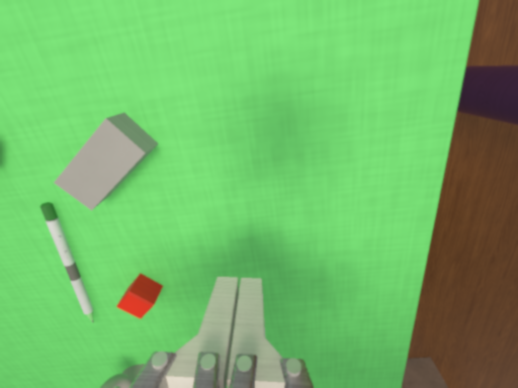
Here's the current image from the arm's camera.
how far to strafe and how far to raise or lower to aim at the cube at pixel (x=140, y=296)
I need it in cm.
Left: 8.8 cm / down: 7.4 cm.

how far to strafe and how far to raise or lower to aim at the block at pixel (x=105, y=160)
I need it in cm.
Left: 8.5 cm / up: 4.0 cm.

how far to strafe and how far to raise or lower to aim at point (x=403, y=297)
I need it in cm.
Right: 13.5 cm / down: 9.6 cm.

How far do I shift left or right to line up with point (x=188, y=270) in cm?
Left: 5.4 cm.

distance camera the cube at pixel (x=140, y=296)
I need it in cm.
About 20.2 cm.

Where does the pen at pixel (x=67, y=258) sit laterally compared with the fingertips in cm?
Left: 14.9 cm.

what sideways move puts the gripper in line with point (x=359, y=258) in cm?
Right: 8.9 cm.

